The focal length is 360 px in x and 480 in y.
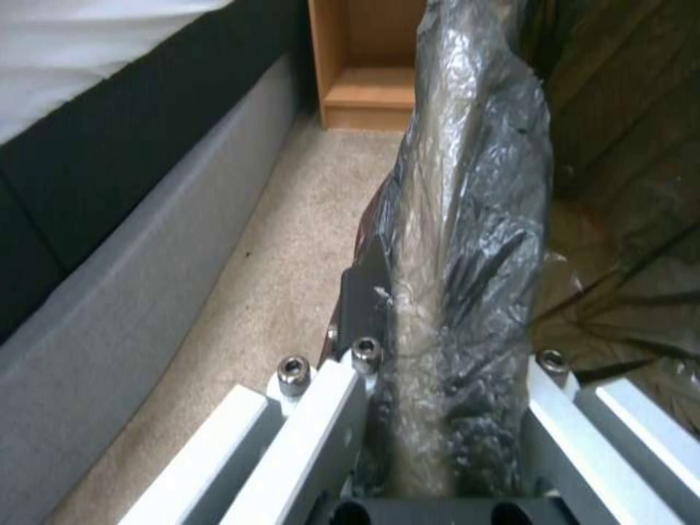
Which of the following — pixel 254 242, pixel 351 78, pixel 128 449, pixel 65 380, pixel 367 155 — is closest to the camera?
pixel 65 380

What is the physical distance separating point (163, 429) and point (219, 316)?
0.558ft

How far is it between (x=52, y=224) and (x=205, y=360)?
0.253m

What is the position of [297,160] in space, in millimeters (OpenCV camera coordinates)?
(-136, -205, 928)

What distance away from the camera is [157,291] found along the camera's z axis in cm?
53.2

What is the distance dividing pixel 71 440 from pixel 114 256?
0.183 metres

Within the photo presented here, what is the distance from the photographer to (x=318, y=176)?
0.877 m

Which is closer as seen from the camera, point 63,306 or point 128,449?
point 63,306

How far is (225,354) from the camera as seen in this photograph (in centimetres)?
57.5

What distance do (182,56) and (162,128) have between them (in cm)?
8.9

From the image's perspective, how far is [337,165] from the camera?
89.6 cm

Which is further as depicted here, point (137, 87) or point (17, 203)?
point (137, 87)

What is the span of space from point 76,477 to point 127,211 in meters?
0.276

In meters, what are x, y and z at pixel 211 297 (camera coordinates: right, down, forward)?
(-0.258, 0.047, 0.664)

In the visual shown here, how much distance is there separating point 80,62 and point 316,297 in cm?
40.4

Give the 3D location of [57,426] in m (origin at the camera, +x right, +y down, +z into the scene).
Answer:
(-0.355, 0.148, 0.427)

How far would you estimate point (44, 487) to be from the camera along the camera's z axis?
0.429m

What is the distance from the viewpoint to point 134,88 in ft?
1.524

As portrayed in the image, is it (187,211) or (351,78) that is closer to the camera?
(187,211)

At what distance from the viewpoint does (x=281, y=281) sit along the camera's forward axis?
2.197ft

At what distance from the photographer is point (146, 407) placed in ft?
1.759

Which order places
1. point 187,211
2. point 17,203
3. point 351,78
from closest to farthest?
point 17,203 → point 187,211 → point 351,78

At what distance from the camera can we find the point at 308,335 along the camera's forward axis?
0.587 meters
